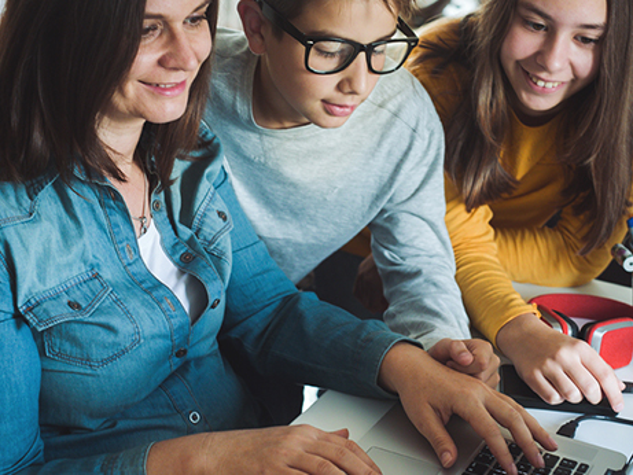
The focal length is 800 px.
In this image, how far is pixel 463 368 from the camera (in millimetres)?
917

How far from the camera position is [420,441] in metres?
0.84

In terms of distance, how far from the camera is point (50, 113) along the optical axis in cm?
83

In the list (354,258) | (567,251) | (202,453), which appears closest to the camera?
(202,453)

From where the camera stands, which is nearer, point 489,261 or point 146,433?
point 146,433

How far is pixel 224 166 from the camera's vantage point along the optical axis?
3.75 feet

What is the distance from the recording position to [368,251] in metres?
1.55

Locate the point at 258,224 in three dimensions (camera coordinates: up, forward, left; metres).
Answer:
(0.02, 1.28, 0.09)

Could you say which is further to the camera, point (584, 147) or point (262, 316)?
point (584, 147)

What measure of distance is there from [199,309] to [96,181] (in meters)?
0.22

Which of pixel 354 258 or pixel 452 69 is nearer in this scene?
pixel 452 69

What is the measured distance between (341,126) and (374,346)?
402 millimetres

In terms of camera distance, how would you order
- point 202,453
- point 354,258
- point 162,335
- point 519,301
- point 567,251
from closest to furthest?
1. point 202,453
2. point 162,335
3. point 519,301
4. point 567,251
5. point 354,258

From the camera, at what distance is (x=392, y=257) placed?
1235 millimetres

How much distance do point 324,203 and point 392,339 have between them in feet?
1.20

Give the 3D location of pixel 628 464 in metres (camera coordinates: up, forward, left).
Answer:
(-0.22, 0.75, -0.30)

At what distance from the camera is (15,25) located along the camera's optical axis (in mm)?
804

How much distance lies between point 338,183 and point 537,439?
56 cm

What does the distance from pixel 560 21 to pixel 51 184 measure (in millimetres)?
764

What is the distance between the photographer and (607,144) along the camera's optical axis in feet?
4.12

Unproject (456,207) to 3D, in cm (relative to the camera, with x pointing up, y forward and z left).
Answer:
(5, 133, -23)

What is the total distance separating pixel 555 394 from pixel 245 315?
0.42 m

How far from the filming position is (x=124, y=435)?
93 cm
